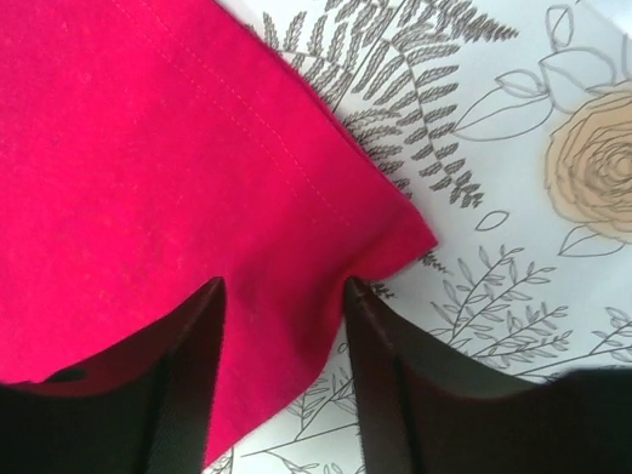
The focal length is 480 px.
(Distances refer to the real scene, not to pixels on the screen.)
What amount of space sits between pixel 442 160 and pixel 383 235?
28 millimetres

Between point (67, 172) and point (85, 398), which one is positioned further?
point (67, 172)

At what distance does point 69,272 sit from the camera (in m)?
0.172

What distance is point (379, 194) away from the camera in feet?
0.464

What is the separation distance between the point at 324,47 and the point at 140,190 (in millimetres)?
76

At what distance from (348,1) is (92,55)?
0.082m

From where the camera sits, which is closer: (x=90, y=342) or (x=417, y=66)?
(x=417, y=66)

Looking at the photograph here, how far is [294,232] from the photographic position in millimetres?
150

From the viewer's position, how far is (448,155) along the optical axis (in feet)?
0.444

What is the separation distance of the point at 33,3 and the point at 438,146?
13.4 centimetres

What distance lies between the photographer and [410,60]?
130 millimetres

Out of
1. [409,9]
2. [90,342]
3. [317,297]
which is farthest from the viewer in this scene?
[90,342]

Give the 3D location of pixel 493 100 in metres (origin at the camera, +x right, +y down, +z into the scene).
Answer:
(0.047, -0.037, 0.129)

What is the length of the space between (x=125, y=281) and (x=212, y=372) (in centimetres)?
6.6

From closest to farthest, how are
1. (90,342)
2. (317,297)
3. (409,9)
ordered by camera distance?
(409,9)
(317,297)
(90,342)

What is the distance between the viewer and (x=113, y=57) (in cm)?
14.5

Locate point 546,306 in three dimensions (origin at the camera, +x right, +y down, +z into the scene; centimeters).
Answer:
(6.7, 2.0, 14.3)

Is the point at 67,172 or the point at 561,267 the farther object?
the point at 67,172

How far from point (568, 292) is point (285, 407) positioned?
0.100 meters

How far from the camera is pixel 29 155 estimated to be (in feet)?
0.527

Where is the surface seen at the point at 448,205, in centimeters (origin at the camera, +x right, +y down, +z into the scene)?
(3.8, -0.9, 13.9)

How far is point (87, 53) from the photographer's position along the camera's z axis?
0.478 feet

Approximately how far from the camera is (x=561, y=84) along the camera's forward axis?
0.125 metres
